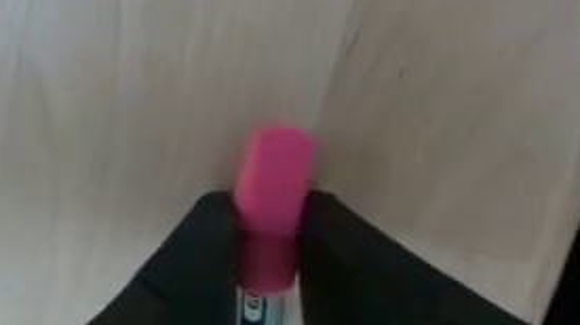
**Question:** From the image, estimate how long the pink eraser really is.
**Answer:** Looks like 2.4 centimetres.

